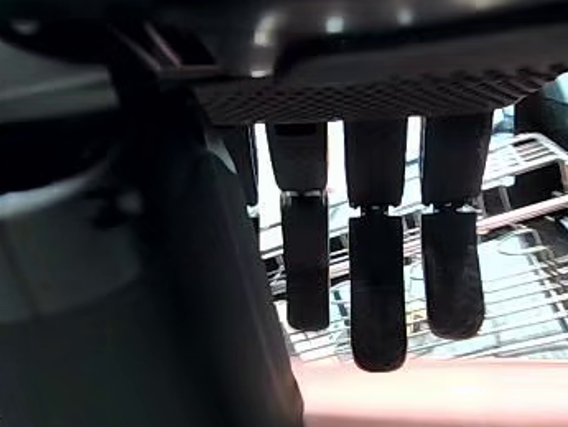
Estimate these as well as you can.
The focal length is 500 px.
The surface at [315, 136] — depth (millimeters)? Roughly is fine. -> approximately 127 millimeters
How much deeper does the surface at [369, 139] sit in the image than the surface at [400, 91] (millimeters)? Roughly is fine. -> approximately 47 millimeters
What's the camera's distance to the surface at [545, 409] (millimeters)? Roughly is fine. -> approximately 143 millimeters
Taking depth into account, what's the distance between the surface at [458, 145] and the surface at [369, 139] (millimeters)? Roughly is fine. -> approximately 24 millimeters
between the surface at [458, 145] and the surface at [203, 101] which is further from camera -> the surface at [458, 145]
